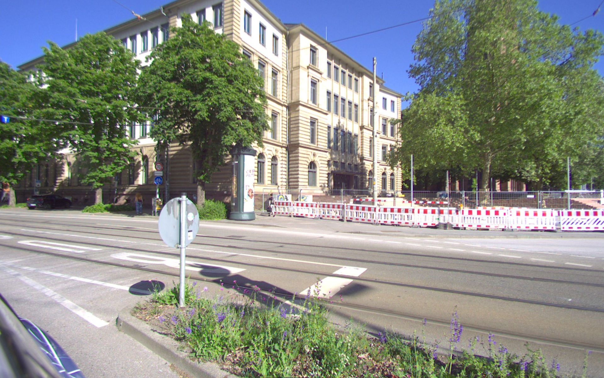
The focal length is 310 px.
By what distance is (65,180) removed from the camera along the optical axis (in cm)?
3978

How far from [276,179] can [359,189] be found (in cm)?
1605

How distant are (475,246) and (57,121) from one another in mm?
27115

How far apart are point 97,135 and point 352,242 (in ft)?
78.4

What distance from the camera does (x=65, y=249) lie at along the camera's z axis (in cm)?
864

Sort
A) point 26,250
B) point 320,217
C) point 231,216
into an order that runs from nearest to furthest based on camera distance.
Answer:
1. point 26,250
2. point 231,216
3. point 320,217

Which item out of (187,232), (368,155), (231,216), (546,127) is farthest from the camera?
(368,155)

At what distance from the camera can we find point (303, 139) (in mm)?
34527

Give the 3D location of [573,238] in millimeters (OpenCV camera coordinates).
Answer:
(11243, 2018, 12776)

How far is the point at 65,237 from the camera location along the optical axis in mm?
11246

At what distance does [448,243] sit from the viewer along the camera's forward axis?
35.7 ft

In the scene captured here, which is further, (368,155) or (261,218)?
(368,155)

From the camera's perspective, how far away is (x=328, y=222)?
1922cm

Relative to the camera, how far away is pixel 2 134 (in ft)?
104

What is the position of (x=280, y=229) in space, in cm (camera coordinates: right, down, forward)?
(-84, 199, 1538)

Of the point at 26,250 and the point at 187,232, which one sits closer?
the point at 26,250

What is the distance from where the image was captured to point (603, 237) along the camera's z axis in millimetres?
13088

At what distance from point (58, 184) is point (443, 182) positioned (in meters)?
74.0

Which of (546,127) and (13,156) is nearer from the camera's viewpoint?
(546,127)

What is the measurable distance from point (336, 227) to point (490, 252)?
26.5 ft

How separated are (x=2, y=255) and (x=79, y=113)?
20.4 meters

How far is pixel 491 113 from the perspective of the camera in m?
26.5

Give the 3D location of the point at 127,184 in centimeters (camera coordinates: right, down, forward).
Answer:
(-1847, -36, 3411)
